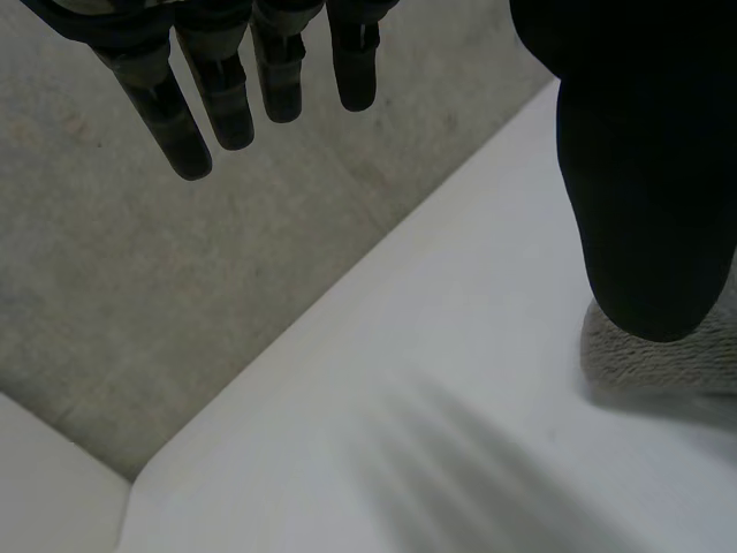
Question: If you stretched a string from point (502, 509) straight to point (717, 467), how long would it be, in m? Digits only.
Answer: 0.108

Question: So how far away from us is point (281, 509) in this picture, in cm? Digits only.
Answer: 38.1

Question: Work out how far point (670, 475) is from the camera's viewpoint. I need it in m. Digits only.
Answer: 0.215

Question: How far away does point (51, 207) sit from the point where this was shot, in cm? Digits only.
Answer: 60.0

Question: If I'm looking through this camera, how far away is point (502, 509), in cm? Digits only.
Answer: 25.6

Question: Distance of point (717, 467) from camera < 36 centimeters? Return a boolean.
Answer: True

